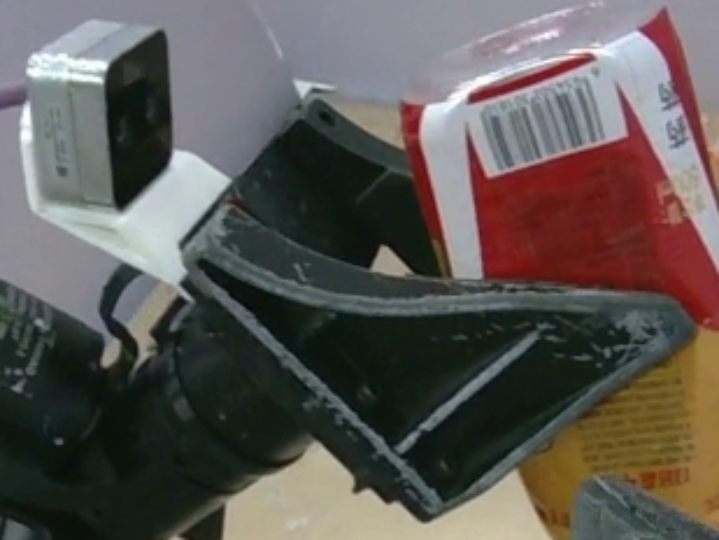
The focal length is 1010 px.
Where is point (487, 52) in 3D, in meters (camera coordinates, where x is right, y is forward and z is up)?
(0.031, 0.256, 0.052)

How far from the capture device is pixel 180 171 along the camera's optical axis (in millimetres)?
290

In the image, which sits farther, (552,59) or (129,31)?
(129,31)

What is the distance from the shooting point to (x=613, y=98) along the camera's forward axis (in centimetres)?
22.8

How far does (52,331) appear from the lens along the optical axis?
311 mm

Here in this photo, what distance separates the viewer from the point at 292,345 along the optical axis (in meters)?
0.256

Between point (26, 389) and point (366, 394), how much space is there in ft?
0.372

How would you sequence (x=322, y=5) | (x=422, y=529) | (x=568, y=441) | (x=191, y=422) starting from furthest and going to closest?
(x=322, y=5)
(x=422, y=529)
(x=191, y=422)
(x=568, y=441)

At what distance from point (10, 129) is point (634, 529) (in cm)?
91.2

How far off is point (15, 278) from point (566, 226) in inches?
32.58

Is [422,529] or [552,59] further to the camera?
[422,529]

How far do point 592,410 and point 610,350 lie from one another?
0.069ft

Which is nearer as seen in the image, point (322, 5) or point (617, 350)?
point (617, 350)

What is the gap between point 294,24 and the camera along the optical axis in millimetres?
1140

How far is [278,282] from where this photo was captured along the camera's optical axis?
0.249 meters

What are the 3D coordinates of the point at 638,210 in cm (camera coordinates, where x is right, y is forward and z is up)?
(6.3, 23.8, 1.3)

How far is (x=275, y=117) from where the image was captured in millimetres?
1214

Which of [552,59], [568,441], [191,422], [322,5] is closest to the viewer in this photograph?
[552,59]

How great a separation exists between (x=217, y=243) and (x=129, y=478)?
112 millimetres

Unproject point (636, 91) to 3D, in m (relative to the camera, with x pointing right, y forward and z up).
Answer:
(0.059, 0.228, 0.038)

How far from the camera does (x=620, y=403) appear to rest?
260mm

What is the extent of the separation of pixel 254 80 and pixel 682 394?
977mm

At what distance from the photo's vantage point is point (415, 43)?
1.050m
